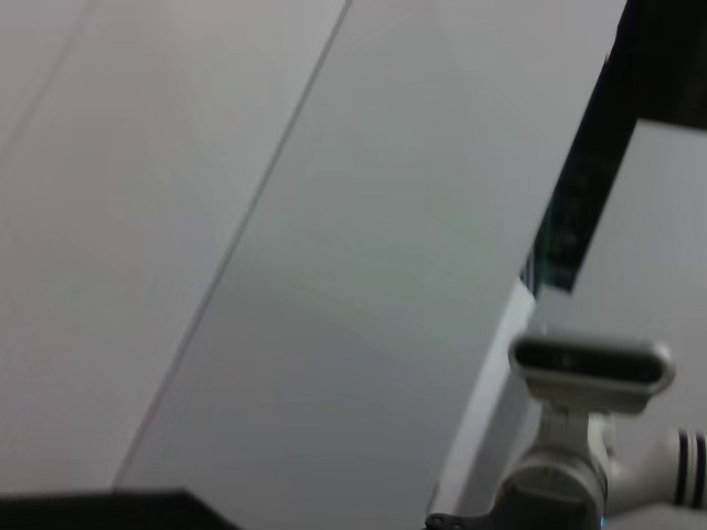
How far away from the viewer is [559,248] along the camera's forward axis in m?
5.678

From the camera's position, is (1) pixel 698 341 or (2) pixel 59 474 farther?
(1) pixel 698 341

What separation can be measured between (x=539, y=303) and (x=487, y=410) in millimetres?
553

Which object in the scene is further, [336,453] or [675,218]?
[675,218]

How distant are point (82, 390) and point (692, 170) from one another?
127.3cm

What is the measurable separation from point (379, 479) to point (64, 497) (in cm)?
37.7

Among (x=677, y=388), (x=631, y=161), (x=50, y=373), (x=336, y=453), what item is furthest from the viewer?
(x=631, y=161)

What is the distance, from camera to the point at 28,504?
75.3 centimetres

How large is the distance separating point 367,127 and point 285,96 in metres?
0.124

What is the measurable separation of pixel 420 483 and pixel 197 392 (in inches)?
12.37

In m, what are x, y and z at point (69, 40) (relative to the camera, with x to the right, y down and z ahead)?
(-0.250, -0.206, 0.611)

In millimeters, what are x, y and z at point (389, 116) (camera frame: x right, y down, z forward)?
(62, -220, 973)

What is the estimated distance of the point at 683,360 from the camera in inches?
50.76

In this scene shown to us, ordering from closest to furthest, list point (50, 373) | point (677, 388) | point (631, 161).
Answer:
1. point (50, 373)
2. point (677, 388)
3. point (631, 161)

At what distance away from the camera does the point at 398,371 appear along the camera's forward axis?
2.878 feet

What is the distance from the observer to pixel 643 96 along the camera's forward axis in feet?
13.524

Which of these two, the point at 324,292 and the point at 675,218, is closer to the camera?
the point at 324,292

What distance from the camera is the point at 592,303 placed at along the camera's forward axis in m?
1.380

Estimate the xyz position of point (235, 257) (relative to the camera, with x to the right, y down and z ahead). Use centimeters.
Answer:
(-15.5, -1.5, 93.8)

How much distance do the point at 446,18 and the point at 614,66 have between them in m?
3.484

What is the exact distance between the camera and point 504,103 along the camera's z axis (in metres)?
0.963

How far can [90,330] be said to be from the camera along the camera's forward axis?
2.520 ft

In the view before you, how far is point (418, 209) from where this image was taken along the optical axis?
93.2cm
